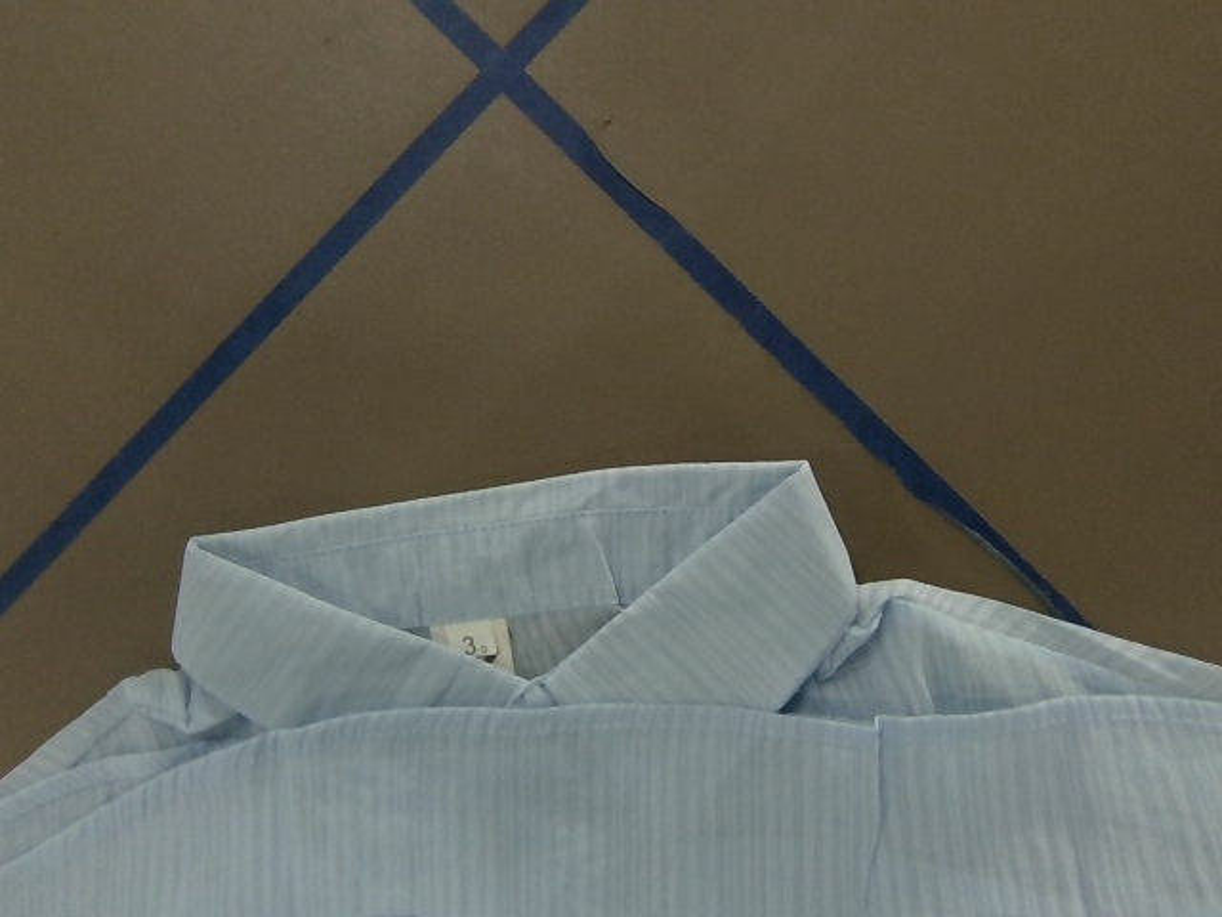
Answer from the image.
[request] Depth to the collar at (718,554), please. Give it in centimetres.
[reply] 26.9 cm
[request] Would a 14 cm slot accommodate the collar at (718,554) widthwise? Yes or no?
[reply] yes
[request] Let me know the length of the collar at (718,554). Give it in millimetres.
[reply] 215 mm
